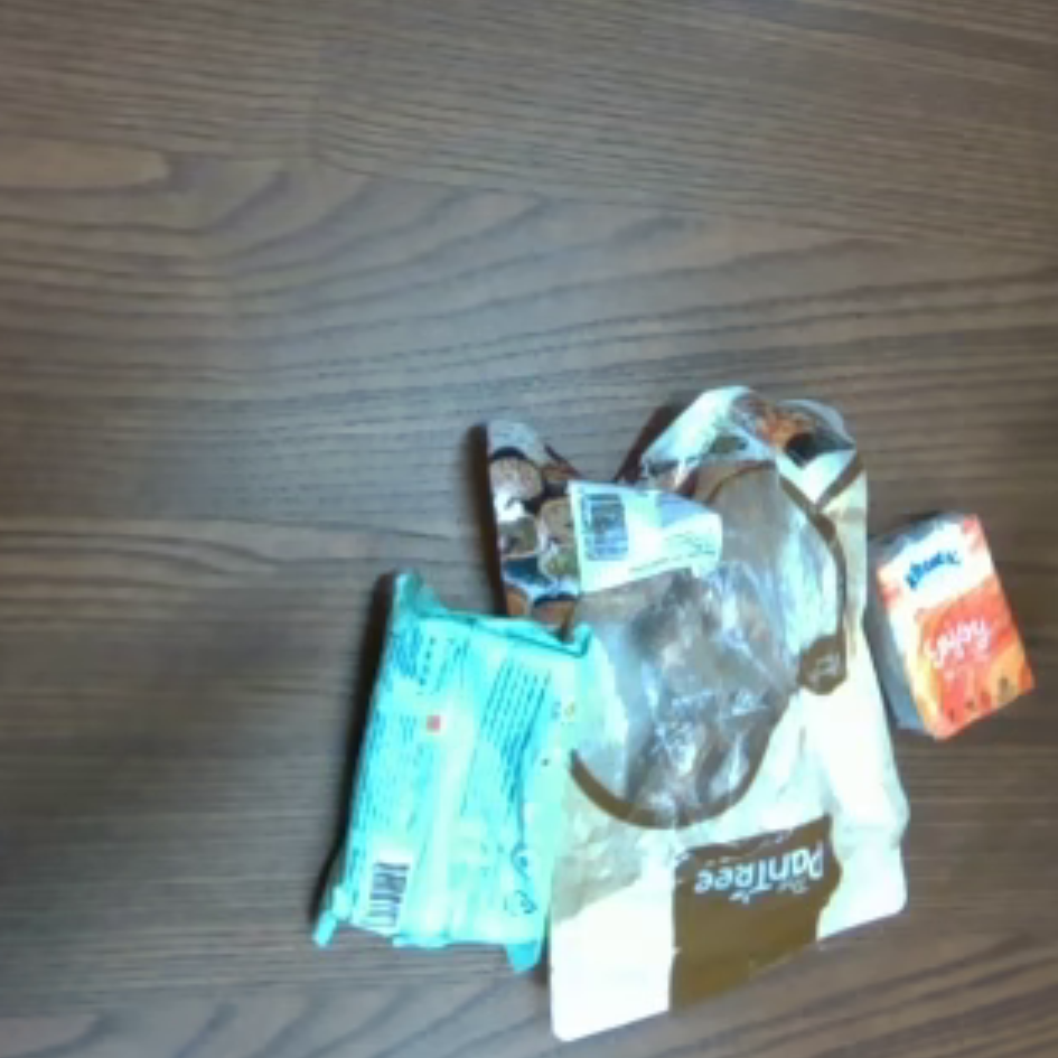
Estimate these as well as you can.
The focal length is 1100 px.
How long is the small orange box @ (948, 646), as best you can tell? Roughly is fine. 0.08 meters.
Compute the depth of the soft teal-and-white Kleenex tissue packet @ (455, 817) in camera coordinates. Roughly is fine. 0.36 meters.
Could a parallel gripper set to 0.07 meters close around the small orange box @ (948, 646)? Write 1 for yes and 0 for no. 1
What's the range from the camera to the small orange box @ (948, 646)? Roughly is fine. 0.41 meters.
